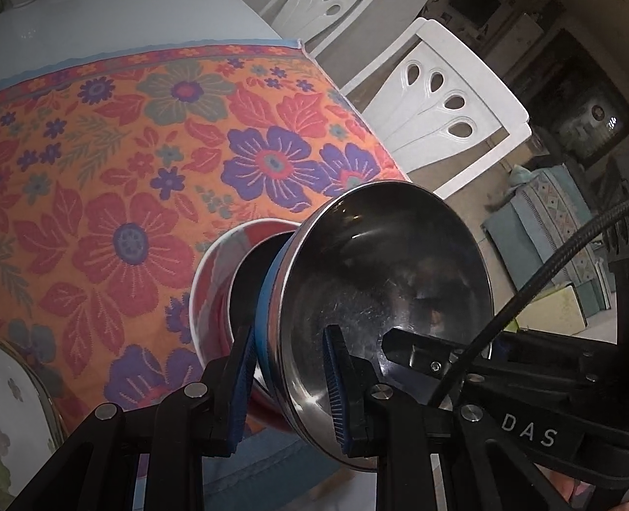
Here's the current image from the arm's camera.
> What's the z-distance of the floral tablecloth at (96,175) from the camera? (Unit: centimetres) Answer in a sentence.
The floral tablecloth at (96,175) has a depth from the camera of 21.3 cm.
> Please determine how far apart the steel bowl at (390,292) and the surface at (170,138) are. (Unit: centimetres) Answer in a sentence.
Taking depth into account, the steel bowl at (390,292) and the surface at (170,138) are 25.2 cm apart.
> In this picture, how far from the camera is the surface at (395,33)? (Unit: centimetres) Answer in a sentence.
From where the picture was taken, the surface at (395,33) is about 124.1 cm away.
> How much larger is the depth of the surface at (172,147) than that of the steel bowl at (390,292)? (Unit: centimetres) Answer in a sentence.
From the viewpoint, the surface at (172,147) is farther than the steel bowl at (390,292) by approximately 9.9 cm.
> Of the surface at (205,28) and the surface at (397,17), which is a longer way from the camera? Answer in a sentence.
From the camera's viewpoint, the farther of the surface at (205,28) and the surface at (397,17) is the surface at (397,17).
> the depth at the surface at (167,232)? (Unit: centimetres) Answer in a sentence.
The range from the camera to the surface at (167,232) is 22.4 cm.
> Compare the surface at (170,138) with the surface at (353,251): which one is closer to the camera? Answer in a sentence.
When the surface at (170,138) and the surface at (353,251) are compared by distance to the camera, the closer is the surface at (353,251).
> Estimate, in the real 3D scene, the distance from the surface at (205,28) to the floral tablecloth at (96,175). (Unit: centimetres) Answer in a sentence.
Measured in 3D, the distance from the surface at (205,28) to the floral tablecloth at (96,175) is 37.3 cm.
